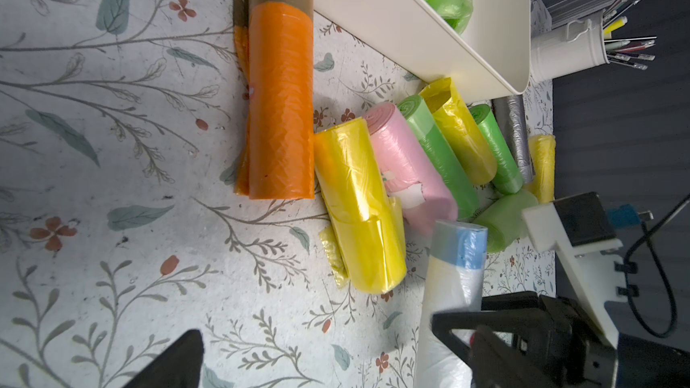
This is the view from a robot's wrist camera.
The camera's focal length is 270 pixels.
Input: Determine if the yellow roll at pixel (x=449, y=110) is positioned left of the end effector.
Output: No.
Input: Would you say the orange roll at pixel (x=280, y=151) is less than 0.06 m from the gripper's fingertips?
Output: No.
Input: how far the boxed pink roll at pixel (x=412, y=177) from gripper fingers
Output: About 0.170 m.
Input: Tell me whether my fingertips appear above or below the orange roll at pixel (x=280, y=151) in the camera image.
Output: The fingertips appear below the orange roll at pixel (x=280, y=151) in the camera image.
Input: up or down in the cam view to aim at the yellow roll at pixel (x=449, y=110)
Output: Direction: up.
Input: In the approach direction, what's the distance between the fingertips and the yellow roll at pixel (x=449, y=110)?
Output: 0.222 m ahead.
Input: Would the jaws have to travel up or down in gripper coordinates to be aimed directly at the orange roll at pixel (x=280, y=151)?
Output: It's up in the gripper's frame.
